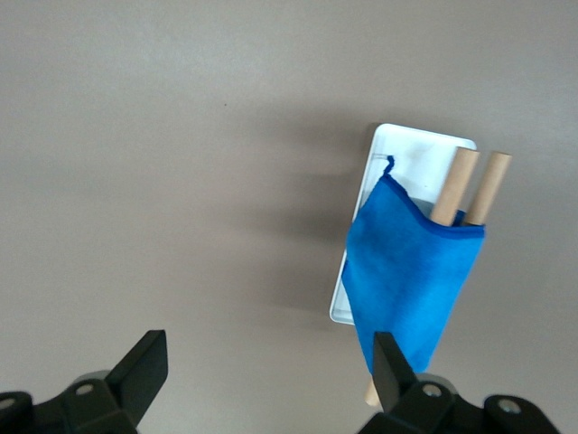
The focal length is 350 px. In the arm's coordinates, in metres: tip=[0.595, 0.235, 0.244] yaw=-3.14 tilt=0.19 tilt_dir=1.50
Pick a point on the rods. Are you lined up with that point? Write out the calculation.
Rods: at (455, 185)
Going straight down, the gripper lands at: (285, 214)
Error right in the picture ≈ 0.146 m
Error up in the picture ≈ 0.051 m
Picture right, in the arm's axes = (cos(yaw), sin(yaw)) = (cos(-3.14), sin(-3.14)) = (-1.000, -0.002)
Picture up, in the arm's axes = (-sin(yaw), cos(yaw)) = (0.002, -1.000)
Move = error right × picture right + error up × picture up = 0.146 × (-1.000, -0.002) + 0.051 × (0.002, -1.000) = (-0.146, -0.051) m
Goal = tip + move = (0.595, 0.235) + (-0.146, -0.051) = (0.449, 0.184) m
Length of the move = √((-0.146)² + (-0.051)²) = 0.155 m
Lined up (within 0.02 m)? 0.155 ≥ 0.02, so no
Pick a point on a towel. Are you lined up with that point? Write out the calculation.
Towel: at (406, 276)
Going straight down, the gripper lands at: (285, 214)
Error right in the picture ≈ 0.105 m
Error up in the picture ≈ -0.022 m
Picture right, in the arm's axes = (cos(yaw), sin(yaw)) = (cos(-3.14), sin(-3.14)) = (-1.000, -0.002)
Picture up, in the arm's axes = (-sin(yaw), cos(yaw)) = (0.002, -1.000)
Move = error right × picture right + error up × picture up = 0.105 × (-1.000, -0.002) + (-0.022) × (0.002, -1.000) = (-0.105, 0.022) m
Goal = tip + move = (0.595, 0.235) + (-0.105, 0.022) = (0.490, 0.257) m
Length of the move = √((-0.105)² + 0.022²) = 0.107 m
Lined up (within 0.02 m)? 0.107 ≥ 0.02, so no
